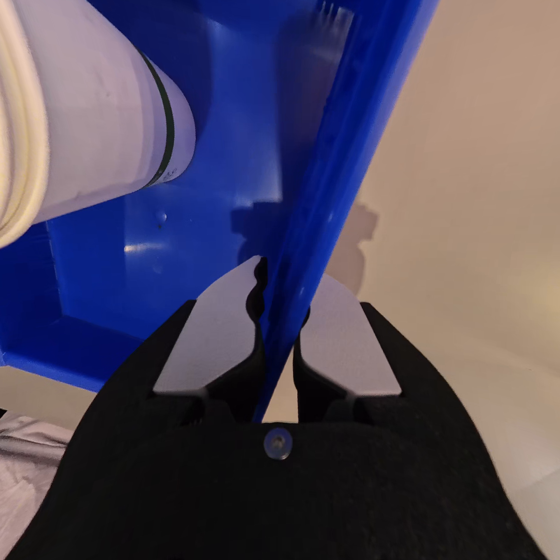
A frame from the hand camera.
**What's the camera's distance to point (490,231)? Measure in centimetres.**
15.0 centimetres

